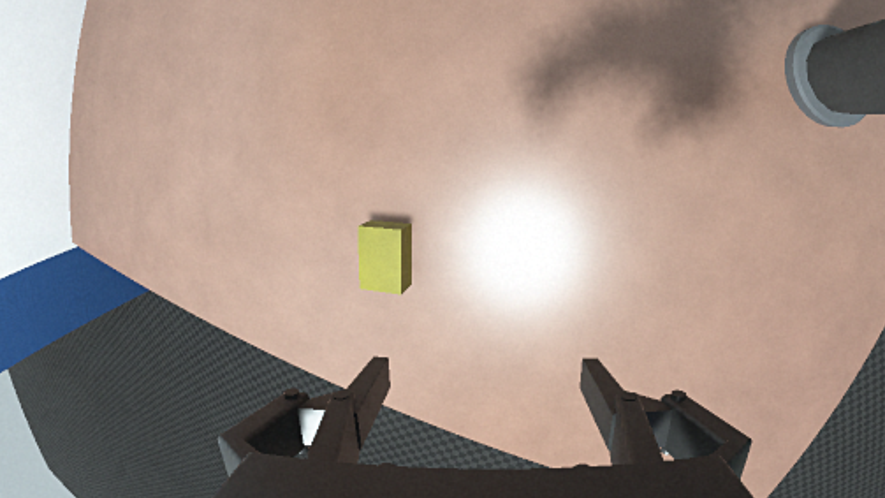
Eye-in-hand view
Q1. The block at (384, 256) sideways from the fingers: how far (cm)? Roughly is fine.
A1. left: 9 cm

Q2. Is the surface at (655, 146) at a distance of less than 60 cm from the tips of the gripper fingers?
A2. yep

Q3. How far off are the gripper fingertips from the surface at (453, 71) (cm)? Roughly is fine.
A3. 29 cm

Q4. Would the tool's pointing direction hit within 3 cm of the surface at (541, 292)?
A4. nope

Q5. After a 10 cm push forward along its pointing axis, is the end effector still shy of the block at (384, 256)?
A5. yep

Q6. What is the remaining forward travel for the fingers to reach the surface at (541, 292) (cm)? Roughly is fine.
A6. 24 cm

